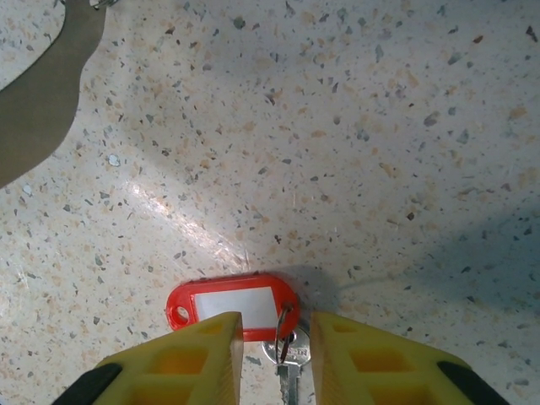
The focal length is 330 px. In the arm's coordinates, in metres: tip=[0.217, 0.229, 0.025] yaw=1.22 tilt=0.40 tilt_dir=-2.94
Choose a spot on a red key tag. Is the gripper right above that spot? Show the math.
Red key tag: pixel (265, 299)
Where the gripper would land: (285, 308)
Offset right in the picture ≈ -0.006 m
Offset up in the picture ≈ 0.002 m
Picture right, in the arm's axes = (cos(yaw), sin(yaw)) = (cos(1.22), sin(1.22)) = (0.344, 0.939)
Picture up, in the arm's axes = (-sin(yaw), cos(yaw)) = (-0.939, 0.344)
Move = offset right × picture right + offset up × picture up = -0.006 × (0.344, 0.939) + 0.002 × (-0.939, 0.344) = (-0.004, -0.005) m
Goal = tip + move = (0.217, 0.229) + (-0.004, -0.005) = (0.213, 0.224) m
Distance to move = √((-0.004)² + (-0.005)²) = 0.006 m
Lined up (within 0.02 m)? 0.006 < 0.02, so yes
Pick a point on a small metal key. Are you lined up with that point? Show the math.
Small metal key: pixel (299, 356)
Where the gripper would land: (285, 308)
Offset right in the picture ≈ 0.004 m
Offset up in the picture ≈ -0.019 m
Picture right, in the arm's axes = (cos(yaw), sin(yaw)) = (cos(1.22), sin(1.22)) = (0.344, 0.939)
Picture up, in the arm's axes = (-sin(yaw), cos(yaw)) = (-0.939, 0.344)
Move = offset right × picture right + offset up × picture up = 0.004 × (0.344, 0.939) + (-0.019) × (-0.939, 0.344) = (0.019, -0.003) m
Goal = tip + move = (0.217, 0.229) + (0.019, -0.003) = (0.236, 0.226) m
Distance to move = √(0.019² + (-0.003)²) = 0.019 m
Lined up (within 0.02 m)? 0.019 < 0.02, so yes
